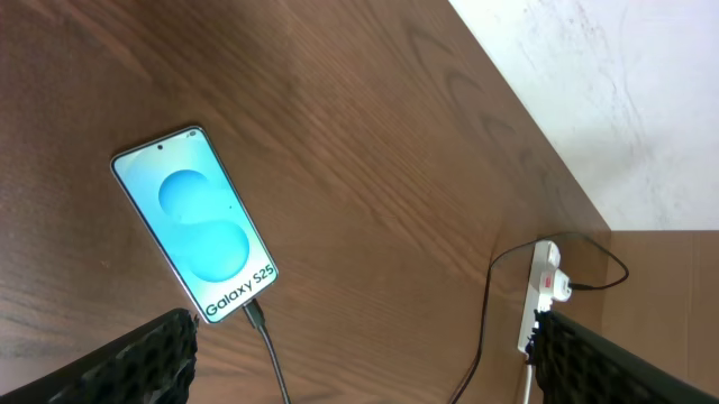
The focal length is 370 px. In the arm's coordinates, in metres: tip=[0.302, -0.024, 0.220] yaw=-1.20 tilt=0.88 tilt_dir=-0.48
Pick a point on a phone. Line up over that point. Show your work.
Phone: pixel (171, 174)
Spot straight below the gripper: (148, 265)
Gap right in the picture ≈ 0.009 m
Gap up in the picture ≈ 0.066 m
Picture right, in the arm's axes = (cos(yaw), sin(yaw)) = (cos(-1.20), sin(-1.20)) = (0.362, -0.932)
Picture up, in the arm's axes = (-sin(yaw), cos(yaw)) = (0.932, 0.362)
Move = gap right × picture right + gap up × picture up = 0.009 × (0.362, -0.932) + 0.066 × (0.932, 0.362) = (0.065, 0.016) m
Goal = tip + move = (0.302, -0.024) + (0.065, 0.016) = (0.367, -0.008) m
Length of the move = √(0.065² + 0.016²) = 0.067 m
Lined up before moving (within 0.02 m)? 0.067 ≥ 0.02, so no
